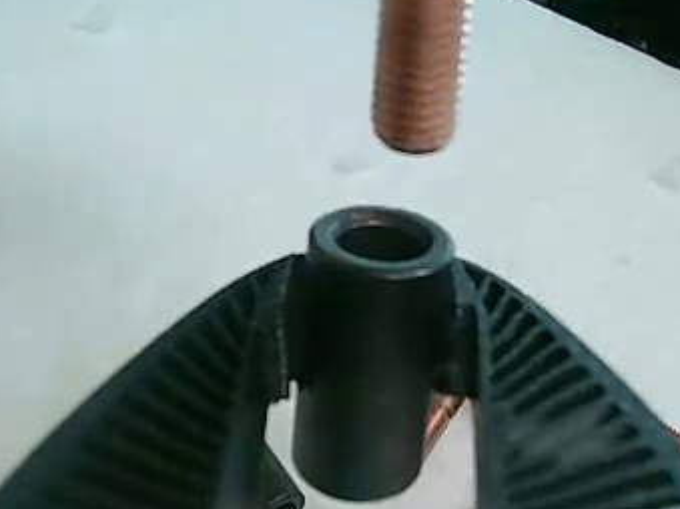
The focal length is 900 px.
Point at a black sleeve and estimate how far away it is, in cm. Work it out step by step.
Position in the image: (372, 351)
Endpoints: (319, 490), (407, 211)
Apparent size = √((407 - 319)² + (490 - 211)²) = 293 px
True size ≈ 4.3 cm
Depth = focal length · true size / apparent size = 900 · 4.3 / 293 = 13.2 cm
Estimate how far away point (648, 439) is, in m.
0.09
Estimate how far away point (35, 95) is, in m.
0.37
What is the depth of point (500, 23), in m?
0.50
